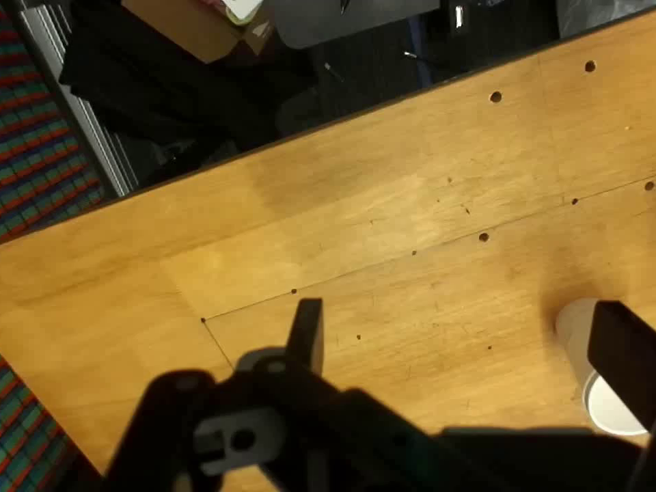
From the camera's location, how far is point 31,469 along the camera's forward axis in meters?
0.942

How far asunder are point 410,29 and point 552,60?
3.196ft

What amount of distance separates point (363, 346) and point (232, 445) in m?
0.436

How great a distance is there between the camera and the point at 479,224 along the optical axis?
0.473 m

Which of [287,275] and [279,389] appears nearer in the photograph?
[279,389]

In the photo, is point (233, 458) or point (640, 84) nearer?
point (233, 458)

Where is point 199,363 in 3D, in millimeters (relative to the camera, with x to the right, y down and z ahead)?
(-142, 131, 569)

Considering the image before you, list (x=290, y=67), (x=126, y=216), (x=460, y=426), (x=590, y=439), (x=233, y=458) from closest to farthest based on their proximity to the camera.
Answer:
(x=590, y=439) < (x=233, y=458) < (x=126, y=216) < (x=460, y=426) < (x=290, y=67)

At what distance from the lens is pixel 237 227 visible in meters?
0.497

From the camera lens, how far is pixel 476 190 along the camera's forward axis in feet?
1.505

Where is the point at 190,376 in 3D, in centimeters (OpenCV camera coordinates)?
(-2.9, 2.8, 11.0)

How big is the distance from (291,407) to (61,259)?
1.642 feet

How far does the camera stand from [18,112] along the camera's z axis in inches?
47.98

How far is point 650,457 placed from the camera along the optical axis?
0.075m

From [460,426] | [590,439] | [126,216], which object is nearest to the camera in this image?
[590,439]

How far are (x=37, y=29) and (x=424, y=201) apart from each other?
4.227 feet

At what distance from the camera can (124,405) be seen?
60.0 cm

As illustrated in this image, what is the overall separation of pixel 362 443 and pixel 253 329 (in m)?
0.478

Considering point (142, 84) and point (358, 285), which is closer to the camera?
point (358, 285)

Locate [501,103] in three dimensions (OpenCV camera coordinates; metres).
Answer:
(0.151, -0.124, 0.426)

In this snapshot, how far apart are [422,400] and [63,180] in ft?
3.637

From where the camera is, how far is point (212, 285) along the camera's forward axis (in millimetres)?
527

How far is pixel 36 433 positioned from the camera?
973 mm
